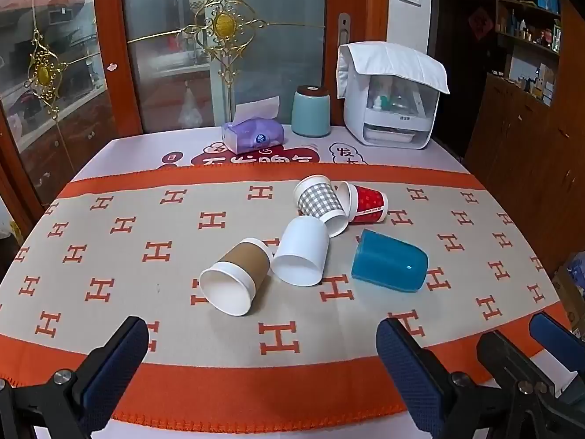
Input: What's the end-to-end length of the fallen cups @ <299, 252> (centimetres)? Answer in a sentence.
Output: Taking its longest dimension, the fallen cups @ <299, 252> measure about 10.0 centimeters.
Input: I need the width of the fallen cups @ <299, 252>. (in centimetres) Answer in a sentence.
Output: Side to side, the width of the fallen cups @ <299, 252> is about 6.5 centimeters.
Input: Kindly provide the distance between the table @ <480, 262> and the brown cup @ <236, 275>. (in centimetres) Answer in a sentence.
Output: The actual distance between the table @ <480, 262> and the brown cup @ <236, 275> is close to 44.4 centimeters.
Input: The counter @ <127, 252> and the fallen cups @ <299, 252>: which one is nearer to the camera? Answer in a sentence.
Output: Comparing the counter @ <127, 252> and the fallen cups @ <299, 252>, the smaller distance from the camera belongs to the fallen cups.
